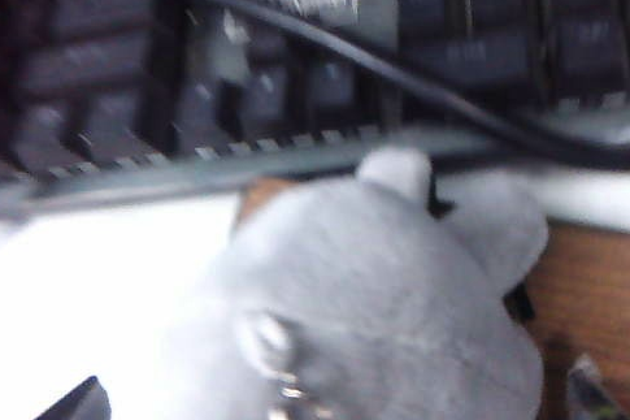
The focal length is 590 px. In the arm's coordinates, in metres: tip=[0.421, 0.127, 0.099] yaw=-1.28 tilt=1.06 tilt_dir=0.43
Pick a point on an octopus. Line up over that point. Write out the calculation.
Octopus: pixel (370, 360)
Going straight down, the gripper lands at: (334, 379)
Offset right in the picture ≈ 0.011 m
Offset up in the picture ≈ 0.000 m
Picture right, in the arm's axes = (cos(yaw), sin(yaw)) = (cos(-1.28), sin(-1.28)) = (0.287, -0.958)
Picture up, in the arm's axes = (-sin(yaw), cos(yaw)) = (0.958, 0.287)
Move = offset right × picture right + offset up × picture up = 0.011 × (0.287, -0.958) + 0.000 × (0.958, 0.287) = (0.003, -0.011) m
Target = tip + move = (0.421, 0.127) + (0.003, -0.011) = (0.424, 0.116) m
Distance to move = √(0.003² + (-0.011)²) = 0.011 m
Lined up before moving (within 0.02 m)? 0.011 < 0.02, so yes
